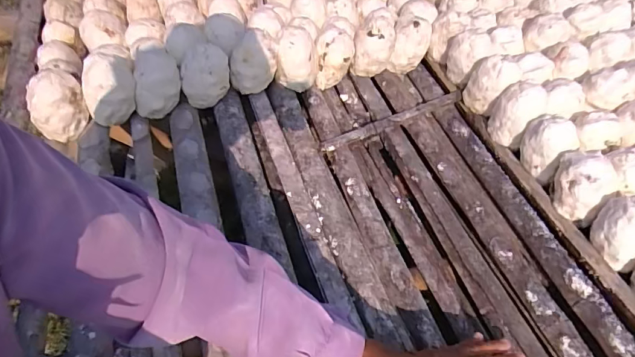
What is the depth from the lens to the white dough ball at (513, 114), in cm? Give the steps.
Opposite edges: (538, 84), (494, 140)
True size across the line of sight ≈ 12.3 cm
Size in pixels = √((538 - 494)² + (140 - 84)²) = 71 px
Focal length ≈ 430 px
Depth = focal length × true size / size in pixels = 430 × 12.3 / 71 = 74.5 cm
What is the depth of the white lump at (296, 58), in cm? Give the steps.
Opposite edges: (300, 27), (295, 91)
True size across the line of sight ≈ 11.9 cm
Size in pixels = √((300 - 295)² + (91 - 27)²) = 64 px
Depth = focal length × true size / size in pixels = 430 × 11.9 / 64 = 80.0 cm
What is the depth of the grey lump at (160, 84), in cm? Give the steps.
Opposite edges: (156, 41), (156, 118)
True size across the line of sight ≈ 13.4 cm
Size in pixels = 118 - 41 = 77 px
Depth = focal length × true size / size in pixels = 430 × 13.4 / 77 = 74.8 cm
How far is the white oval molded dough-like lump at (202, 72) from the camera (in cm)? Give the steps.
Opposite edges: (205, 42), (205, 108)
True size across the line of sight ≈ 11.4 cm
Size in pixels = 108 - 42 = 66 px
Depth = focal length × true size / size in pixels = 430 × 11.4 / 66 = 74.3 cm
